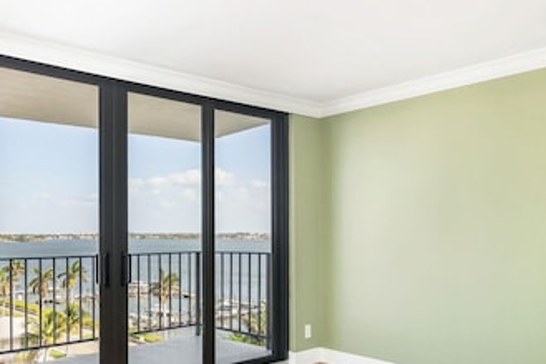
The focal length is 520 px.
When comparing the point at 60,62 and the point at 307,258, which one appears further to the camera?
the point at 307,258

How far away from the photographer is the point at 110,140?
12.0 feet

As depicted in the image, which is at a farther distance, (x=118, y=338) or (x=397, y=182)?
(x=397, y=182)

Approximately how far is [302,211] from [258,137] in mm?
830

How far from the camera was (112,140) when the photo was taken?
12.0 ft

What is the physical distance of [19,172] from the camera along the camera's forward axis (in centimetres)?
349

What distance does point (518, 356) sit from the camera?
4.06 metres

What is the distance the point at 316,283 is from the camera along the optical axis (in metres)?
5.21

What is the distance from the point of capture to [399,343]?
4696mm

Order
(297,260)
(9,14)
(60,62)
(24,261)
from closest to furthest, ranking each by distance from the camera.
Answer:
(9,14) < (60,62) < (24,261) < (297,260)

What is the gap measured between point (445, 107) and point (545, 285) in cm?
151

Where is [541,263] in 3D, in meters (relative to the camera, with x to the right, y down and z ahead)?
(1.81, 0.58, 4.03)

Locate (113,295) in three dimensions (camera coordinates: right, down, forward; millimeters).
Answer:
(-1139, 809, 3586)

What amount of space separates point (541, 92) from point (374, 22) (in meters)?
1.52

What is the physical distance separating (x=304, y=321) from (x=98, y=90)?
2855 mm

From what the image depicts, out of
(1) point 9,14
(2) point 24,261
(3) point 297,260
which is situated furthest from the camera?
(3) point 297,260

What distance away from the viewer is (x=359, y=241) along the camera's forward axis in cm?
506

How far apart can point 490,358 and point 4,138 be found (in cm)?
386

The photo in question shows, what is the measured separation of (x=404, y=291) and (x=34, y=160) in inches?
127

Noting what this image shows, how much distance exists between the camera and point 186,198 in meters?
4.41

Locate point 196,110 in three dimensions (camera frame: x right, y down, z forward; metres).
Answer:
(-0.66, -0.60, 4.42)

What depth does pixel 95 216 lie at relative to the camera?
11.8 feet

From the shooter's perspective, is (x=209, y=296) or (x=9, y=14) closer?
(x=9, y=14)
